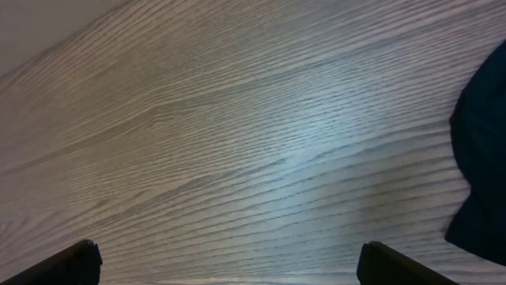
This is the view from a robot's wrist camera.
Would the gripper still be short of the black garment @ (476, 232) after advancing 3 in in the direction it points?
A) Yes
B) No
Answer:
A)
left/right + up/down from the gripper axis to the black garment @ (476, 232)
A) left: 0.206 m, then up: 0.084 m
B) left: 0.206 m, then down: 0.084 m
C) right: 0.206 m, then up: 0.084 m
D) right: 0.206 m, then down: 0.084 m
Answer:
D)
